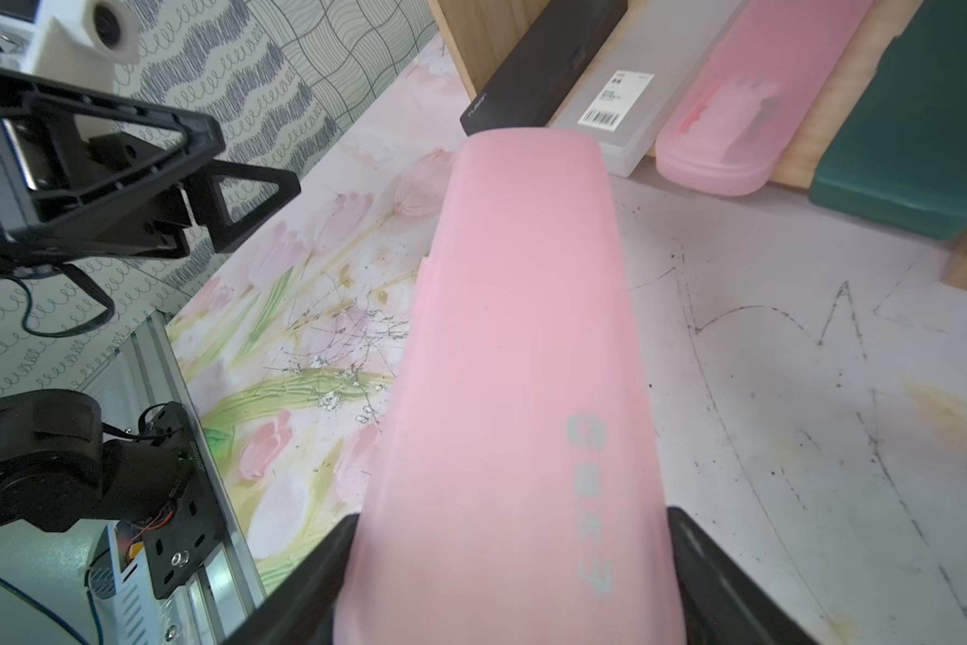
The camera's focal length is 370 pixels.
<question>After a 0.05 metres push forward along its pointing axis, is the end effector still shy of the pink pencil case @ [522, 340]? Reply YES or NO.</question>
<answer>NO</answer>
